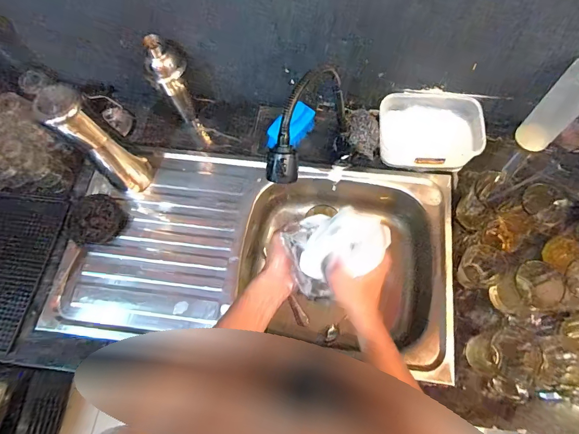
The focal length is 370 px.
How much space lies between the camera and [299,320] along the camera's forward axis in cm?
79.0

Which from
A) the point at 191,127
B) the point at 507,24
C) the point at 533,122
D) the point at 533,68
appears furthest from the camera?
the point at 191,127

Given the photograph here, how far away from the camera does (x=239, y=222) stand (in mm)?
752

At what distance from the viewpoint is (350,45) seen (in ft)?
2.159

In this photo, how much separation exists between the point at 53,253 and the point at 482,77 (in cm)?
89.7

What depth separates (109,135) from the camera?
66.0cm

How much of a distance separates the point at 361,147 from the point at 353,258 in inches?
13.50

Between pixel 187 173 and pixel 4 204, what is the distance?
36.4 centimetres

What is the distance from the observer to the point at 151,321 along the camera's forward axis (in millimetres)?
710

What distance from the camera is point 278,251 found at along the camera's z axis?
0.544m

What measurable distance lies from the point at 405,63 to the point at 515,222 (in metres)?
0.362

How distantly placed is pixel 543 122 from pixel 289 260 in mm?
572

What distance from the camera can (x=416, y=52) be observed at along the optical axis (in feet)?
2.173

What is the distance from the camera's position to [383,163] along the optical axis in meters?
0.774

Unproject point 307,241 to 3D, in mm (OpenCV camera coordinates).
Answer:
(25, 34, 501)

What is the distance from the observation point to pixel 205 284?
2.321 ft

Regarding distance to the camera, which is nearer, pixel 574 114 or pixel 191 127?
pixel 574 114

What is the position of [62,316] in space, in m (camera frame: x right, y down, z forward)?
(-0.414, 0.182, 0.696)

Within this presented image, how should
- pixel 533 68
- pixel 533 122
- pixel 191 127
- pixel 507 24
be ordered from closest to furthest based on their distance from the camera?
pixel 507 24 < pixel 533 68 < pixel 533 122 < pixel 191 127

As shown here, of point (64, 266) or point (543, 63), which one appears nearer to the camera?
point (543, 63)

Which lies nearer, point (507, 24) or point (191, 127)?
point (507, 24)

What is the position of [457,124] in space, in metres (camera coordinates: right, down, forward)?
(0.351, -0.192, 0.748)

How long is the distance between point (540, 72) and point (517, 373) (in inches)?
20.80
